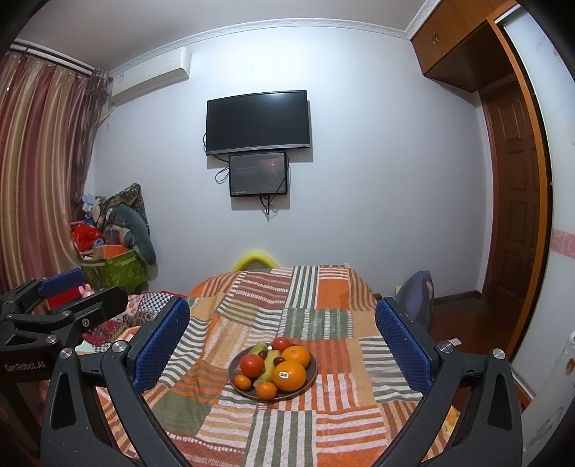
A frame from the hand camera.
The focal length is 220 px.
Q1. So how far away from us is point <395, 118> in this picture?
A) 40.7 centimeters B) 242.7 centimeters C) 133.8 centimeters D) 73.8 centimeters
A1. C)

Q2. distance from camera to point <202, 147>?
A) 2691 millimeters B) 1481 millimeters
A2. B)

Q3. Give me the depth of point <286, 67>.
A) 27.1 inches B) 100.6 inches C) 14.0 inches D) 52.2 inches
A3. D)

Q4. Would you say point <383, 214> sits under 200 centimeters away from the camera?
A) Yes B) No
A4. A)

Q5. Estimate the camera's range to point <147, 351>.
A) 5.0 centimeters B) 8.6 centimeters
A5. B)

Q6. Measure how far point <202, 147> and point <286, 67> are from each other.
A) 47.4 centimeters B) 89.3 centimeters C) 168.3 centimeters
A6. B)

